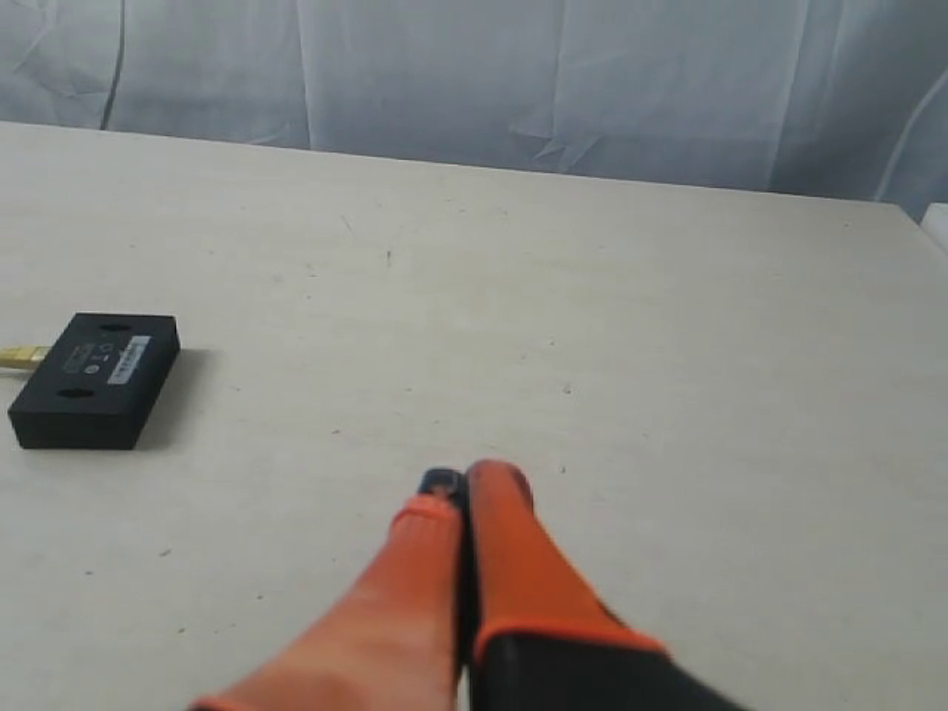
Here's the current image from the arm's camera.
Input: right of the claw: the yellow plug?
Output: no
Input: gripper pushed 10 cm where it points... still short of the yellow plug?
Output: yes
